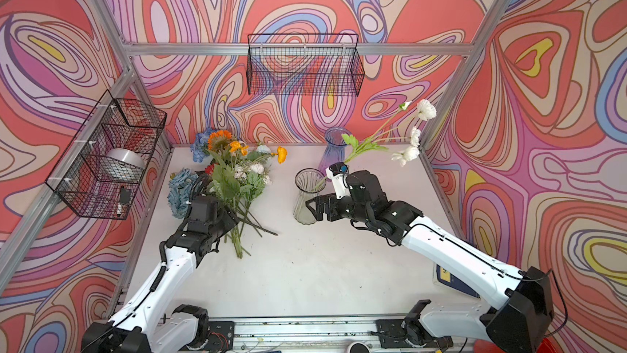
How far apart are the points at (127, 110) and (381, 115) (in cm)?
102.2
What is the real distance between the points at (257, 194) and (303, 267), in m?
0.315
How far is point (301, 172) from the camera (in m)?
0.862
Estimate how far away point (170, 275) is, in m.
0.498
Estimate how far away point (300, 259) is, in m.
0.896
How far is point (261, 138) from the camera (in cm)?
126.3
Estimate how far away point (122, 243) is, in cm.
92.3
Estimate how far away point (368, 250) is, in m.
0.912
